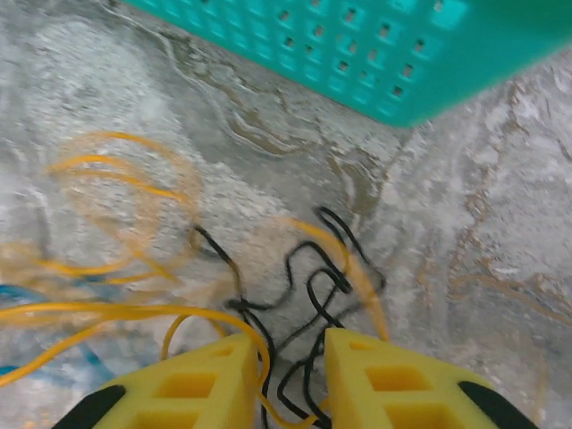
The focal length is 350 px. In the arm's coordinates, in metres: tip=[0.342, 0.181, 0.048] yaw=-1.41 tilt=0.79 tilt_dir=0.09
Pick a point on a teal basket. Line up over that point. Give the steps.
Teal basket: at (396, 60)
Where the gripper would land: (285, 345)
Offset right in the image ≈ 0.032 m
Offset up in the image ≈ 0.078 m
Image right, in the arm's axes = (cos(yaw), sin(yaw)) = (cos(-1.41), sin(-1.41)) = (0.160, -0.987)
Image up, in the arm's axes = (-sin(yaw), cos(yaw)) = (0.987, 0.160)
Move = offset right * image right + offset up * image up = 0.032 * (0.160, -0.987) + 0.078 * (0.987, 0.160) = (0.082, -0.019) m
Goal = tip + move = (0.342, 0.181) + (0.082, -0.019) = (0.424, 0.162) m
Distance to move = sqrt(0.082^2 + (-0.019)^2) = 0.084 m
Already lined up (within 0.02 m)? 0.084 >= 0.02, so no
